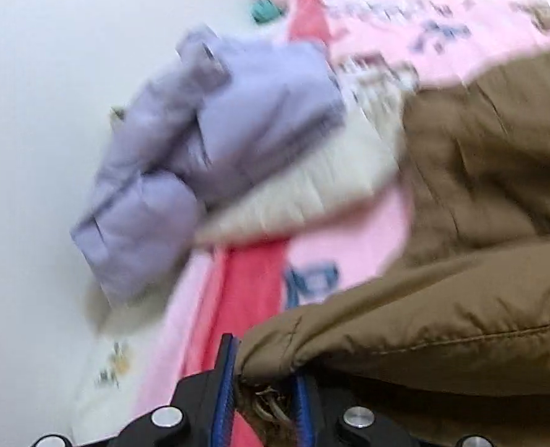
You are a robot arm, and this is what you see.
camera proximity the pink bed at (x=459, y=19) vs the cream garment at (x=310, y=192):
the cream garment
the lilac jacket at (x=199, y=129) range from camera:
17 inches
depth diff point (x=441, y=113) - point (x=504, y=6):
-15 inches
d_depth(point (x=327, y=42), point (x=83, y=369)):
16 inches
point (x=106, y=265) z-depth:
18 inches
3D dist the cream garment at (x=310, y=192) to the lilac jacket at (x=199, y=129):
6 inches
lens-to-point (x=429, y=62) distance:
26 inches
